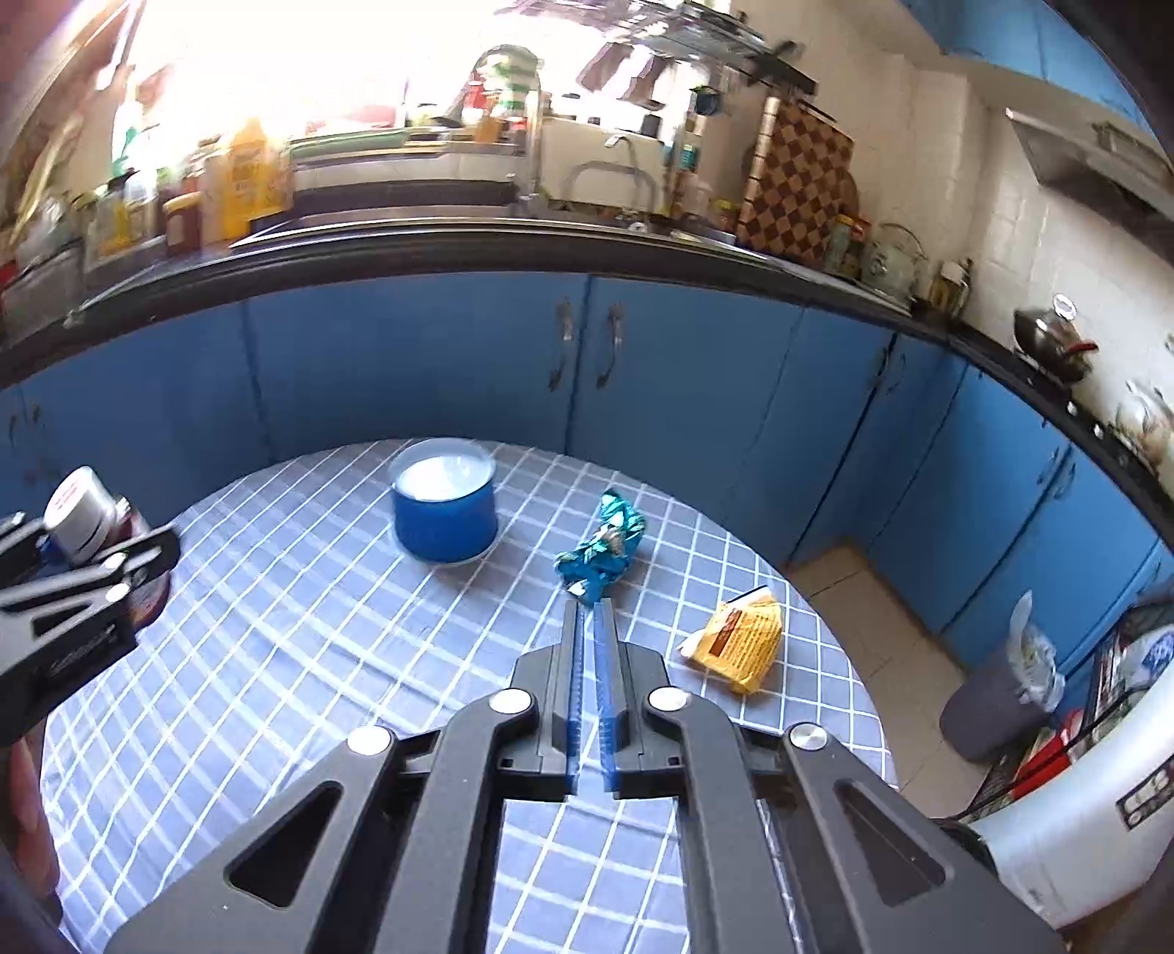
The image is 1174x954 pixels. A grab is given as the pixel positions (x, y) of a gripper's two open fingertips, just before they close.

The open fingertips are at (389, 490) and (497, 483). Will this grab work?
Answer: Yes

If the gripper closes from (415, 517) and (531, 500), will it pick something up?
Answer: No

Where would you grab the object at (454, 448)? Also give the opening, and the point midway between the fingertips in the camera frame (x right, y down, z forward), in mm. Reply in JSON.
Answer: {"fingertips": [[382, 509], [506, 500]], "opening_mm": 90, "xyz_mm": [-100, 4, 309]}

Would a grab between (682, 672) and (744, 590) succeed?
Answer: Yes

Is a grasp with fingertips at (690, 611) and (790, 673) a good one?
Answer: Yes

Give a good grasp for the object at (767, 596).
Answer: [[693, 616], [784, 662]]

